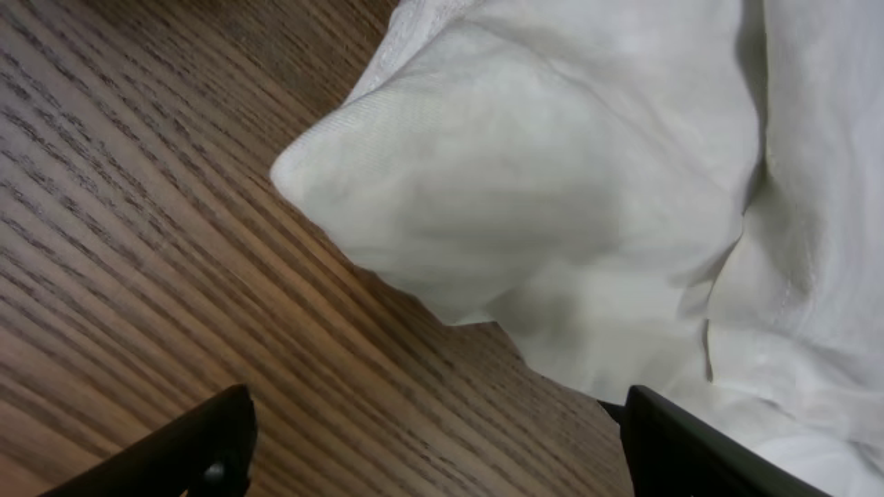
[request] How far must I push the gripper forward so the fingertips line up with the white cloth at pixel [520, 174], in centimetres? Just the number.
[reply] 1.7
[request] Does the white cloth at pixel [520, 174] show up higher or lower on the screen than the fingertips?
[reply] higher
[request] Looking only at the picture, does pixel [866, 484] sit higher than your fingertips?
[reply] no
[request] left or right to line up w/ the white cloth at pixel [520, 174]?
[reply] right
